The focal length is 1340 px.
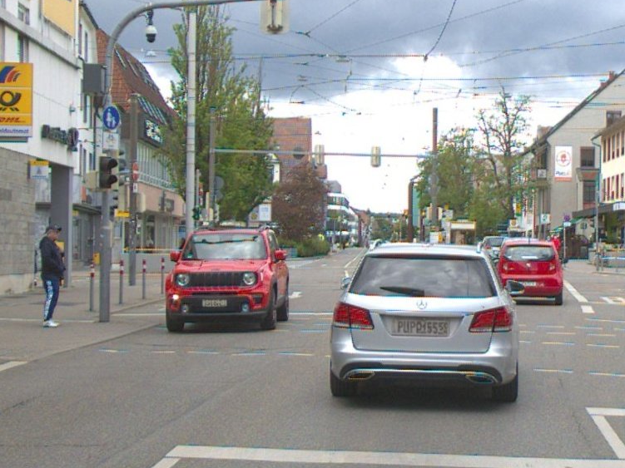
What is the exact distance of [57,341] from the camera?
2026 cm

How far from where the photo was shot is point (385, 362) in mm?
11781

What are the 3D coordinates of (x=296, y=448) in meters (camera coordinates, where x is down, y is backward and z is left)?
(1.53, -10.08, 0.11)

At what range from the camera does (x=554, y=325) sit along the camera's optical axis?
24.0m

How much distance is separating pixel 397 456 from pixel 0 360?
8.83 metres

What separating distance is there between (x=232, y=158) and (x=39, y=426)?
6564cm

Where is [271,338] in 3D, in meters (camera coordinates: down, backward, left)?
(1.53, -20.65, 0.61)

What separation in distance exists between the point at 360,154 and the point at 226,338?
47.9m

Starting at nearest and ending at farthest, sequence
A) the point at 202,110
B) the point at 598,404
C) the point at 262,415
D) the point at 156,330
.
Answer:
the point at 262,415, the point at 598,404, the point at 156,330, the point at 202,110

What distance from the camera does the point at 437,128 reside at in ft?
225

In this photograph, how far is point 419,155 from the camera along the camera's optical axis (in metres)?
68.6

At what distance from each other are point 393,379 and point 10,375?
553cm

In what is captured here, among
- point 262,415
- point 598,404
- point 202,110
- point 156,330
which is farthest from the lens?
point 202,110

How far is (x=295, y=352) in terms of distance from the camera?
1810 centimetres

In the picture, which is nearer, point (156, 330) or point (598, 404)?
point (598, 404)

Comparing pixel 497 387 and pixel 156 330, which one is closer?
pixel 497 387

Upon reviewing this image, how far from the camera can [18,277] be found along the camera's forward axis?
114 feet

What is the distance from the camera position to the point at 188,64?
251 ft

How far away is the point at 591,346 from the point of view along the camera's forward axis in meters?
19.5

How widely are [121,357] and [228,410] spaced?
638 cm

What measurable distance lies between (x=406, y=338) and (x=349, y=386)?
0.68 meters

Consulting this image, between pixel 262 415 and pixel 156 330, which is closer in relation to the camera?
pixel 262 415

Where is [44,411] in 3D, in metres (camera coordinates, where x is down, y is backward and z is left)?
(1.50, -12.11, 2.34)
